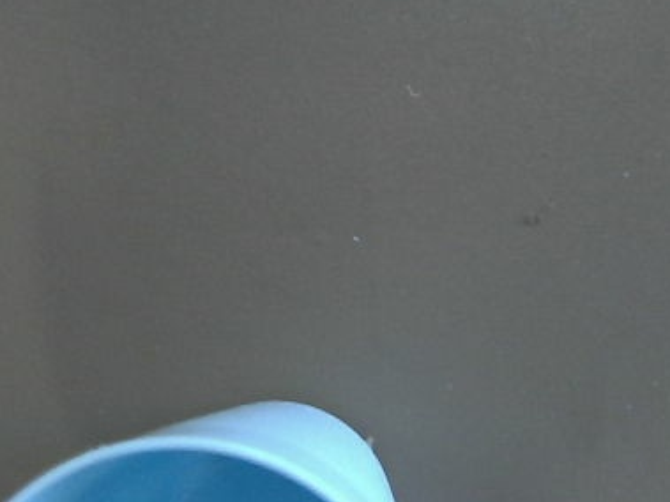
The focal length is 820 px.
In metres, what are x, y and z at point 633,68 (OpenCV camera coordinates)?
(0.076, -0.047, 0.201)

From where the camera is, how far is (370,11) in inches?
8.22

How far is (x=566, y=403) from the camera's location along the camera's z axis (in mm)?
203

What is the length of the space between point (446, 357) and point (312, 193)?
54 millimetres

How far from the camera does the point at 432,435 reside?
0.207m

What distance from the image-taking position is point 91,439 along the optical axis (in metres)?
0.217

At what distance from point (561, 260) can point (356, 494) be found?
88 millimetres

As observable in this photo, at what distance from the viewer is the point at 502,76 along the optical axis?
0.205 metres

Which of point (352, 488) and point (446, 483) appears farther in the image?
point (446, 483)

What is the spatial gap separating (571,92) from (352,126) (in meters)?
0.057

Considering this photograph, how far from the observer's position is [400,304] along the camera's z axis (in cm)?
20.8

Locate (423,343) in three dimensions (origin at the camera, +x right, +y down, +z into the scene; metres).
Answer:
(0.022, 0.024, 0.207)

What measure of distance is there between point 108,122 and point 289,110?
47mm

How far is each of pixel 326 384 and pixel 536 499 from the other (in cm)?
6.0

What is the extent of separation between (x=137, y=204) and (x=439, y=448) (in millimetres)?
99

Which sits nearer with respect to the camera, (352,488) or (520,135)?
(352,488)

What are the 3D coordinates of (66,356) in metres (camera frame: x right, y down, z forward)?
(-0.068, 0.027, 0.218)

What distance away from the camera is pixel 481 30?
0.206m

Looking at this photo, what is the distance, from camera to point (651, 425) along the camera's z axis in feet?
0.659

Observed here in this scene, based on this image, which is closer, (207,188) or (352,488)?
(352,488)

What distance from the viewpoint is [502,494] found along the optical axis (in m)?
0.205
